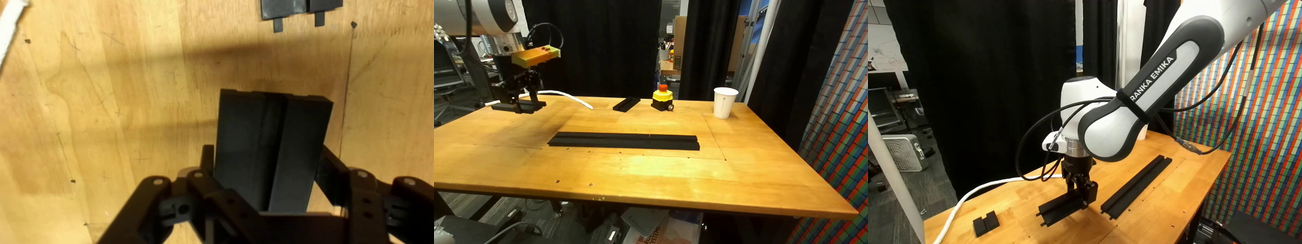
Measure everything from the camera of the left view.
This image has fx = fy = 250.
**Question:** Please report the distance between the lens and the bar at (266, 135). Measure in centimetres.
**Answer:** 14.6

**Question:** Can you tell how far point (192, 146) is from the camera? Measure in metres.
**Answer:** 0.274

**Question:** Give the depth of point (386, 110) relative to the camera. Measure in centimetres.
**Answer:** 24.0

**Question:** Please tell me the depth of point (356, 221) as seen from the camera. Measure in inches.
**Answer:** 3.2

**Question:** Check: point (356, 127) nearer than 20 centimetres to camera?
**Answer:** no

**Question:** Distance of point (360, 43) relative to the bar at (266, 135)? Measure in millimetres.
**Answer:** 147

